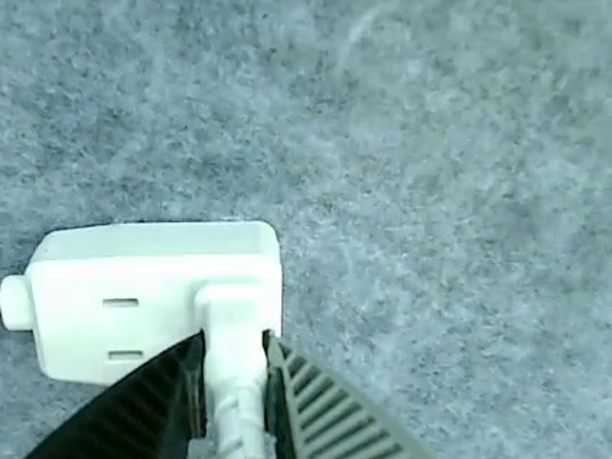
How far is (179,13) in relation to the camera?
0.119 meters

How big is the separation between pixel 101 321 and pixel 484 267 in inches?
3.18

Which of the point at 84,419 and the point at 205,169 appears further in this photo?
the point at 205,169

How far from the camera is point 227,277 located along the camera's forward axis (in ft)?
0.406

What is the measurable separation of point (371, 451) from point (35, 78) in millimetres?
90

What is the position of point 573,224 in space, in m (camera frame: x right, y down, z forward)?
(0.055, -0.001, 0.140)

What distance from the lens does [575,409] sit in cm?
15.9

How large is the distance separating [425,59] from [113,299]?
75 millimetres

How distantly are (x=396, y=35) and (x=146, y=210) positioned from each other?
5.9 cm

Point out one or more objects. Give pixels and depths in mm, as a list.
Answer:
- grey carpet [484, 134]: 132 mm
- held plug [234, 352]: 118 mm
- socket [153, 296]: 124 mm

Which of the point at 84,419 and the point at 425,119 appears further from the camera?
the point at 425,119

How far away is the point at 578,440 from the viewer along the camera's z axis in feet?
0.535

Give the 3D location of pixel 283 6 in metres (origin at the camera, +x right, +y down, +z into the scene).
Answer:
(-0.004, -0.040, 0.120)

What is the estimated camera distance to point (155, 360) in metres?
0.117

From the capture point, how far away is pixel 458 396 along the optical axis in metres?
0.156

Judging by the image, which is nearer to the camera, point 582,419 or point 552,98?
point 552,98

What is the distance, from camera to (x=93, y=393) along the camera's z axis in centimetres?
15.1

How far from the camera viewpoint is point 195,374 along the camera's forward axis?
0.116 m
